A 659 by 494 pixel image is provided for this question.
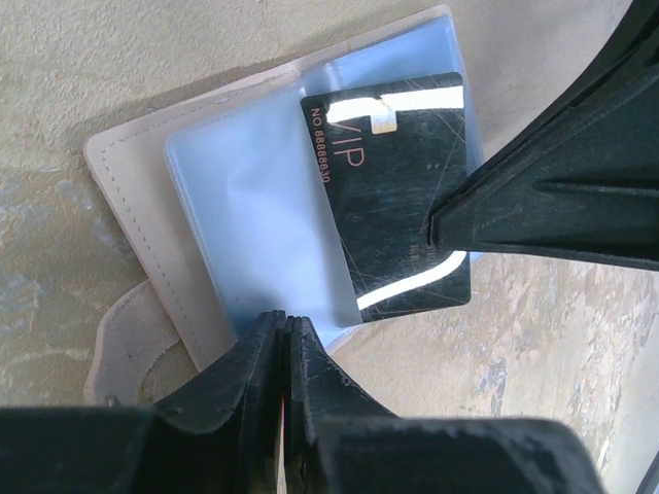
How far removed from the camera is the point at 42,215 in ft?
0.35

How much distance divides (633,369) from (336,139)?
41.8cm

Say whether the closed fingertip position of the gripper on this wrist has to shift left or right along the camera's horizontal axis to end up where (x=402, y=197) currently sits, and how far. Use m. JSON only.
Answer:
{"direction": "right", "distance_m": 0.040}

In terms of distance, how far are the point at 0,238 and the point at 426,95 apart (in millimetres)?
130

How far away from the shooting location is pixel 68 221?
11.2 cm

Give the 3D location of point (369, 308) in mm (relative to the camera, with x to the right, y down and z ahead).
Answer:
(15, 23, 168)

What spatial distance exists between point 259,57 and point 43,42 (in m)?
0.06

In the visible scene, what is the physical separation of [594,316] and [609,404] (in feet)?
0.33

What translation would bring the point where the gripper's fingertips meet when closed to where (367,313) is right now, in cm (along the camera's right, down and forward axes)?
(2.9, 0.0, 2.1)

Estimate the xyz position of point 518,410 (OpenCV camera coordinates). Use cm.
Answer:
(11.9, 10.3, 28.2)

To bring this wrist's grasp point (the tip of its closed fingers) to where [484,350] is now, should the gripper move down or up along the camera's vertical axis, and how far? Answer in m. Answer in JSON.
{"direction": "down", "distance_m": 0.032}

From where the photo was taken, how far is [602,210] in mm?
146

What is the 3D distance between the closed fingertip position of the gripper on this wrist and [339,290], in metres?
0.03

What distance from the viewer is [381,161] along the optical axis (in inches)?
5.93

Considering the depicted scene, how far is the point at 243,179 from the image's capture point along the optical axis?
136 mm

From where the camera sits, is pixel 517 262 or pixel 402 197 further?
pixel 517 262

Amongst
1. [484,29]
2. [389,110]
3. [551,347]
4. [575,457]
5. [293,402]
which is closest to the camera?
[575,457]

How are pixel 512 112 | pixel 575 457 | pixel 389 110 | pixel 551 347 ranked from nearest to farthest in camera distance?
pixel 575 457
pixel 389 110
pixel 512 112
pixel 551 347

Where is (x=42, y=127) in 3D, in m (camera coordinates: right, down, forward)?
(-0.071, -0.030, 0.106)

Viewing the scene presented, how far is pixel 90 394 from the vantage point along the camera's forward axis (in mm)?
119

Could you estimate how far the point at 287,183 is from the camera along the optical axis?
144mm

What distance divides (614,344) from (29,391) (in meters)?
0.42

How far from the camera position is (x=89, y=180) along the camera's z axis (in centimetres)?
11.4

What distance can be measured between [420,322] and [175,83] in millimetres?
146

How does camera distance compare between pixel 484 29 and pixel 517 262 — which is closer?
pixel 484 29

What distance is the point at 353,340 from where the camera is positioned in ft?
0.60

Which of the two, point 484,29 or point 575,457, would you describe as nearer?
point 575,457
